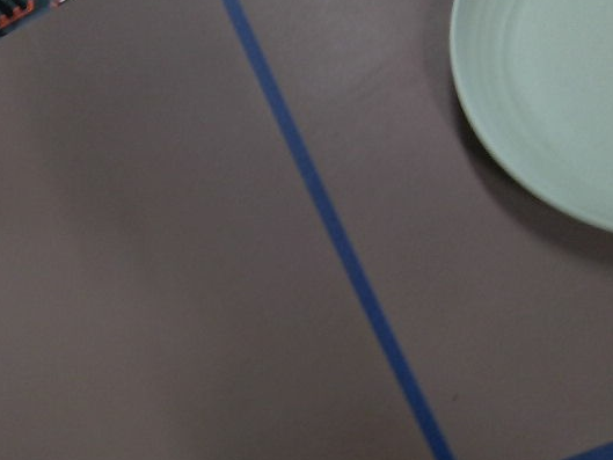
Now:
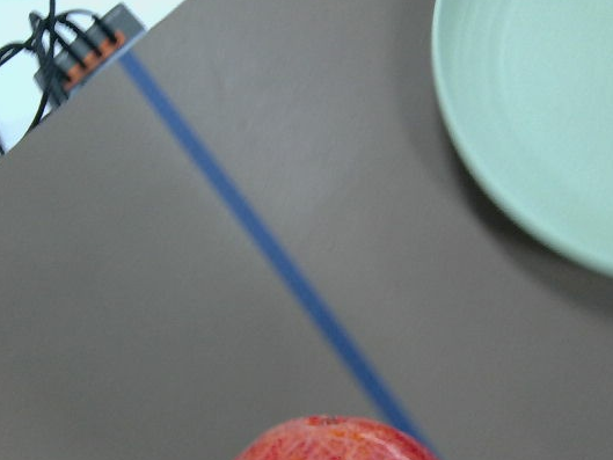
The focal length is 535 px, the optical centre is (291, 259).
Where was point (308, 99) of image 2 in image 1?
[319, 52]
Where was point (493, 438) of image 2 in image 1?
[364, 371]
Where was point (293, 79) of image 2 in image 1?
[312, 31]
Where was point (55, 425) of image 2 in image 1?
[44, 256]
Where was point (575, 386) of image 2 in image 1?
[442, 354]
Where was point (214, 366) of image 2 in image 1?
[175, 250]
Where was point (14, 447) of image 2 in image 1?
[10, 263]
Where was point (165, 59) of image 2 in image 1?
out of view
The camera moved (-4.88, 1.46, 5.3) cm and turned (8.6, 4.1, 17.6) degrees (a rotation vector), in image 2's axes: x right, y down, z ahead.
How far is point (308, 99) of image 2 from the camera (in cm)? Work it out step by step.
In image 1: (319, 52)
Lens distortion: small
Corrected for the turn = (319, 52) rotated by (-8.6, -4.1, -17.6) degrees = (232, 145)
Parallax in x = 232 - 308 = -76 px
Pixels from centre = 232 - 291 = -59 px
Depth = (focal length × move right - pixels from centre × move ahead) / parallax = (535 × (-4.88) - (-59) × 5.3) / (-76) = (-2610.8 - (-312.7)) / (-76) = -2298.1 / (-76) = 30.2 cm
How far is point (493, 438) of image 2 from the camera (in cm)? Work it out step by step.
In image 1: (364, 371)
Lens distortion: small
Corrected for the turn = (364, 371) rotated by (-8.6, -4.1, -17.6) degrees = (372, 433)
Parallax in x = 372 - 493 = -121 px
Pixels from centre = 372 - 291 = 81 px
Depth = (focal length × move right - pixels from centre × move ahead) / parallax = (535 × (-4.88) - 81 × 5.3) / (-121) = (-2610.8 - 429.3) / (-121) = -3040.1 / (-121) = 25.1 cm
